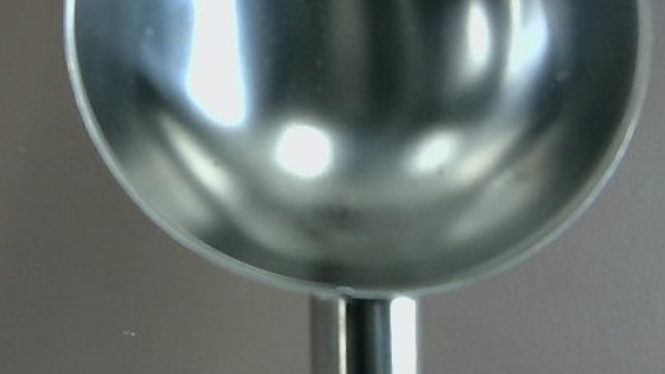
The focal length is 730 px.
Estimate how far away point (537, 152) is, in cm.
14.0
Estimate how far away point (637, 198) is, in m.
0.352
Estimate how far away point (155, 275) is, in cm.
33.9
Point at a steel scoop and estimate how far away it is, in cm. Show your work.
Pixel: (359, 32)
Edges: (100, 149), (621, 149)
Apparent size = 621 − 100 = 521 px
Actual size ≈ 10.7 cm
Distance from the camera = focal length × actual size ÷ apparent size = 730 × 10.7 ÷ 521 = 15.0 cm
